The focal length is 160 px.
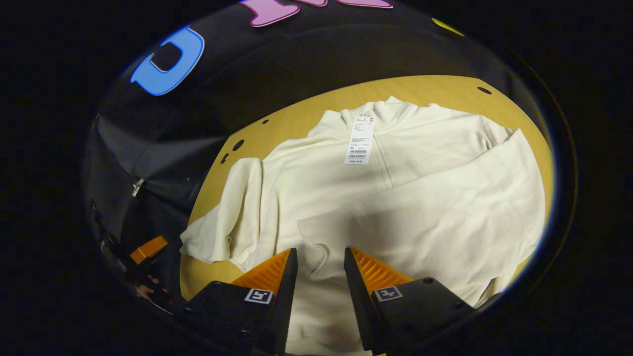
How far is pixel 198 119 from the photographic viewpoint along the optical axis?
1.393 ft

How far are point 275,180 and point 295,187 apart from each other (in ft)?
0.16

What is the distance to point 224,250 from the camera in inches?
7.85

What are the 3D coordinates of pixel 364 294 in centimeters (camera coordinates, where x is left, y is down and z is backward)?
(-2.8, 7.4, -6.7)

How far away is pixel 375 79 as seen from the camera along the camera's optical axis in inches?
14.78

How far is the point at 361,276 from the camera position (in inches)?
3.47

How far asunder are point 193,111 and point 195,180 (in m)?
0.40

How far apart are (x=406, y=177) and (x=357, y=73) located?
1.316 ft

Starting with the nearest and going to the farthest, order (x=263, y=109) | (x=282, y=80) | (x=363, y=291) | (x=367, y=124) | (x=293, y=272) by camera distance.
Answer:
1. (x=363, y=291)
2. (x=293, y=272)
3. (x=367, y=124)
4. (x=282, y=80)
5. (x=263, y=109)

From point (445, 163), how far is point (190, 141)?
831 mm

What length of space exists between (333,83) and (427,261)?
1.725 ft

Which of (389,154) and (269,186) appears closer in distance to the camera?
(389,154)

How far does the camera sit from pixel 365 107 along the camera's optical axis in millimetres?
289

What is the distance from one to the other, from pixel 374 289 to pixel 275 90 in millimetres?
545

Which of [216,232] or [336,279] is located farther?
[216,232]

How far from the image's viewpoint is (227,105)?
42.2 centimetres

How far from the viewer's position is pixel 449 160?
15.7 centimetres

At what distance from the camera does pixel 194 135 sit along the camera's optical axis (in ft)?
1.65

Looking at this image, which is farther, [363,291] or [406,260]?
[406,260]

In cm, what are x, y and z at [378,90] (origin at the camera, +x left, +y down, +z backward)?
(-16.4, -27.8, -33.6)

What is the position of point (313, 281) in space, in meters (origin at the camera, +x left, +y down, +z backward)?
(0.004, 0.126, -0.145)

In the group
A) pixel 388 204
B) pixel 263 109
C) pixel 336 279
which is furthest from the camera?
pixel 263 109

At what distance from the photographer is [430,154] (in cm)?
17.8
